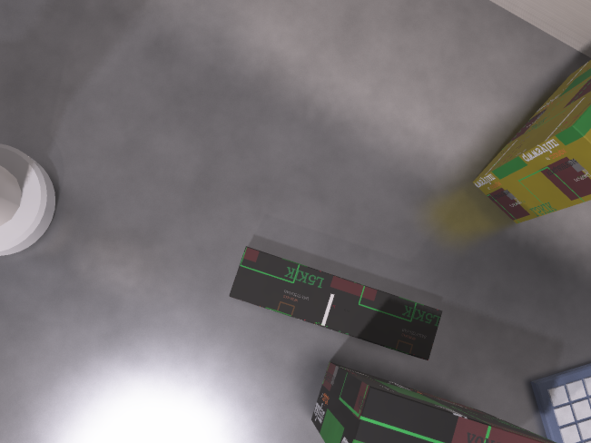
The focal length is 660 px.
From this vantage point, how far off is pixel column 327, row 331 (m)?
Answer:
0.635 m, roughly.
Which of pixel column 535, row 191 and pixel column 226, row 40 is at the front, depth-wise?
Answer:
It's pixel column 535, row 191.
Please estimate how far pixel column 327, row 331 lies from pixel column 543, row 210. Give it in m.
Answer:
Just about 0.232 m.
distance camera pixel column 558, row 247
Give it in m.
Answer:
0.664 m, roughly.
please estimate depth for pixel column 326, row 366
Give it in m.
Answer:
0.630 m from the camera.
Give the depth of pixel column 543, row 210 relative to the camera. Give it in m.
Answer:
About 0.594 m.
